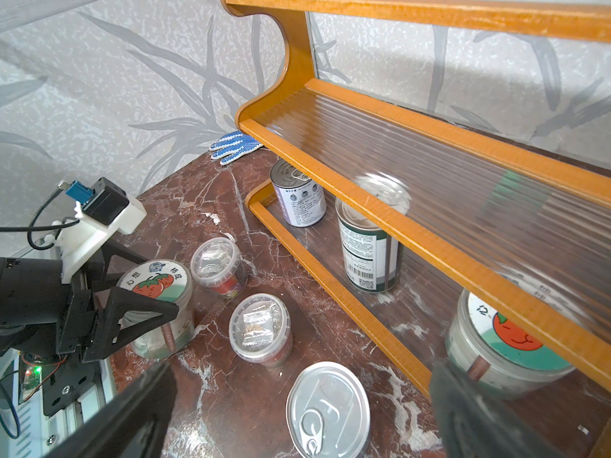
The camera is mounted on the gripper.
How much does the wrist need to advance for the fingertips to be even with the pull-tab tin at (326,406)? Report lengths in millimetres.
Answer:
Approximately 89mm
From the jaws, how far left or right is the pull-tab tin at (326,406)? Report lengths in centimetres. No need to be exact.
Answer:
Right 2cm
